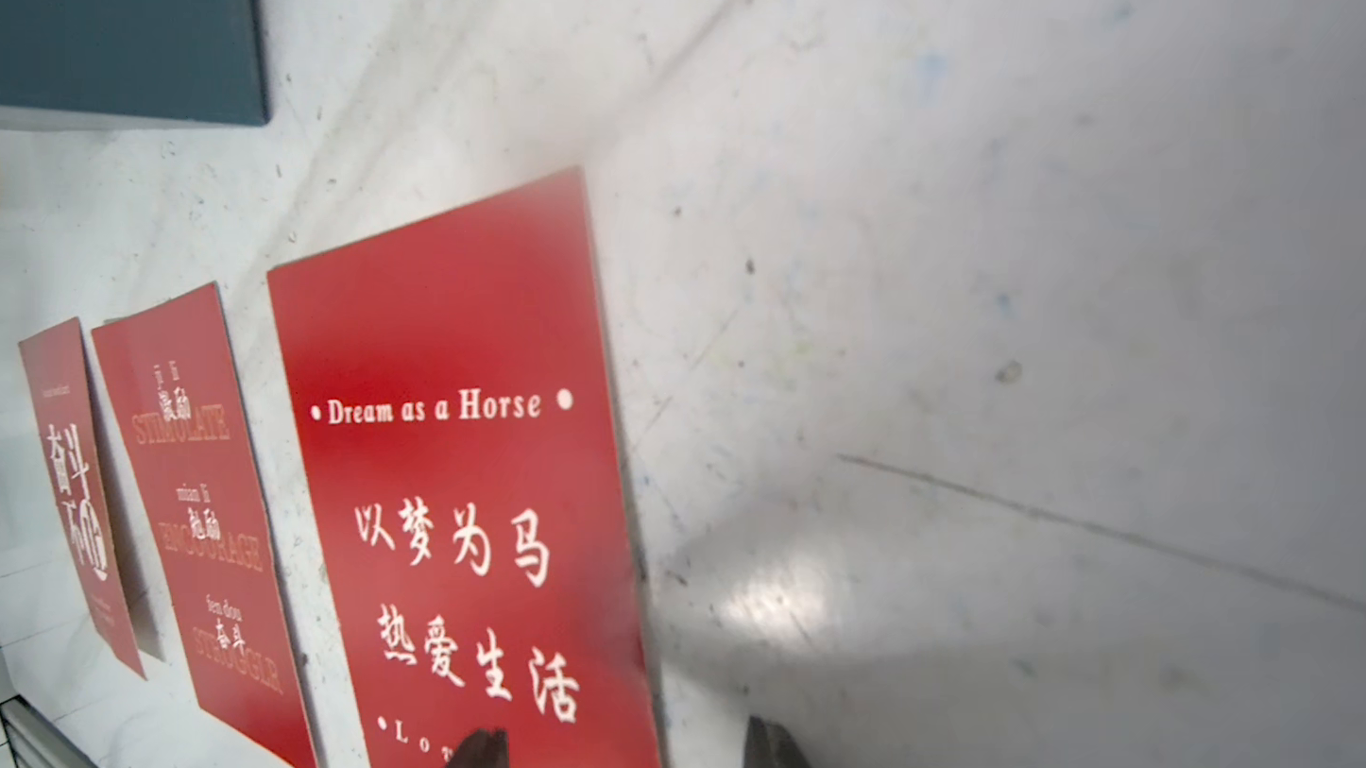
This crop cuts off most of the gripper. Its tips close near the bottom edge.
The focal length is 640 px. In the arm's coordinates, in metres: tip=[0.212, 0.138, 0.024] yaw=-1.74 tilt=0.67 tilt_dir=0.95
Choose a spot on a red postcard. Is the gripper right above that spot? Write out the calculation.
Red postcard: at (163, 349)
Spot straight below the gripper: (667, 722)
Error right in the picture ≈ -0.185 m
Error up in the picture ≈ 0.045 m
Picture right, in the arm's axes = (cos(yaw), sin(yaw)) = (cos(-1.74), sin(-1.74)) = (-0.168, -0.986)
Picture up, in the arm's axes = (-sin(yaw), cos(yaw)) = (0.986, -0.168)
Move = error right × picture right + error up × picture up = -0.185 × (-0.168, -0.986) + 0.045 × (0.986, -0.168) = (0.075, 0.175) m
Target = tip + move = (0.212, 0.138) + (0.075, 0.175) = (0.287, 0.313) m
Length of the move = √(0.075² + 0.175²) = 0.190 m
Lined up (within 0.02 m)? 0.190 ≥ 0.02, so no
